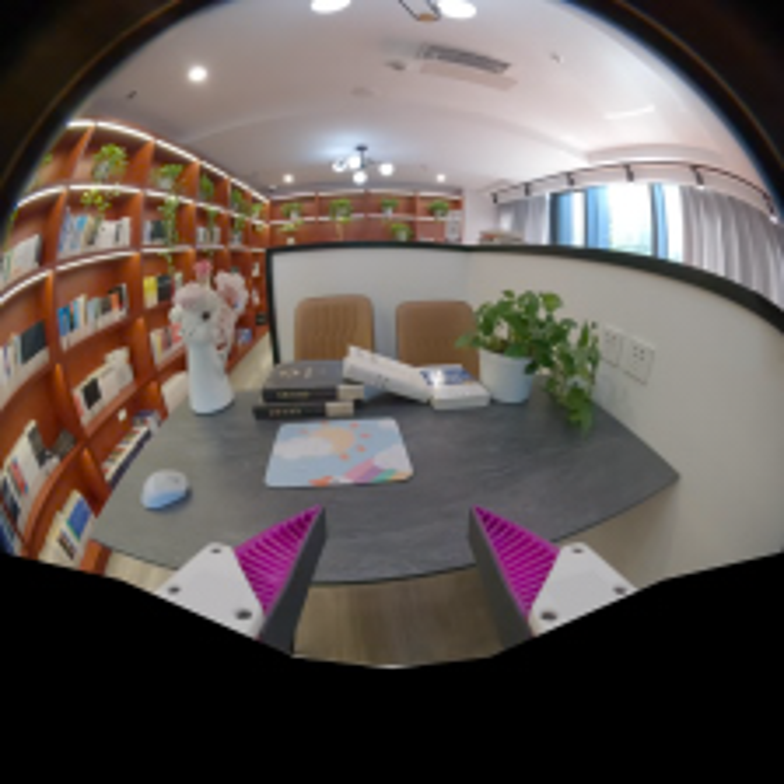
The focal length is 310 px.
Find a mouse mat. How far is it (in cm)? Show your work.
Pixel: (341, 449)
Endpoints: (269, 457), (402, 449)
Size in the image = √((402 - 269)² + (457 - 449)²) = 133 px
Real size ≈ 25.3 cm
Distance = focal length × real size / size in the image = 310 × 25.3 / 133 = 59.0 cm
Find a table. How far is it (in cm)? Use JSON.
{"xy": [456, 509], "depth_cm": 43.2}
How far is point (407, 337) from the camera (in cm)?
133.8
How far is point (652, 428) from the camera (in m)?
0.53
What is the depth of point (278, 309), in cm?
159.4
